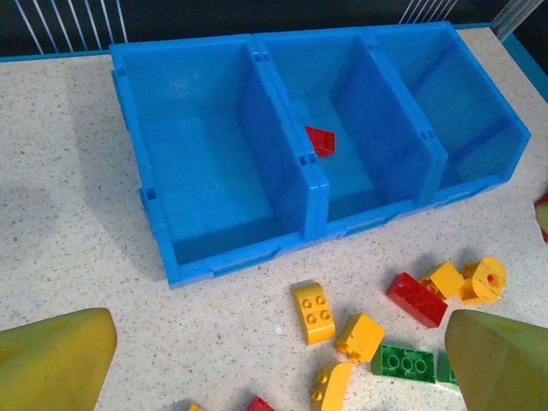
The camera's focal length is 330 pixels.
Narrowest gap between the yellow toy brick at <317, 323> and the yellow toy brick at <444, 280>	12.5 cm
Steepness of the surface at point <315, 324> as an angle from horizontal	9°
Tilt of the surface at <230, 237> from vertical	89°
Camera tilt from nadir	27°
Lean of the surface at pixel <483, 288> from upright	88°
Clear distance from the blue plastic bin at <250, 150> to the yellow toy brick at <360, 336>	8.1 cm
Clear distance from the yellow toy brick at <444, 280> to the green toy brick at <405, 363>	6.3 cm
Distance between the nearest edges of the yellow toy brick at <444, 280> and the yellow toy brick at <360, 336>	8.7 cm
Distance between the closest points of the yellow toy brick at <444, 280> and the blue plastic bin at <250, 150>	6.6 cm
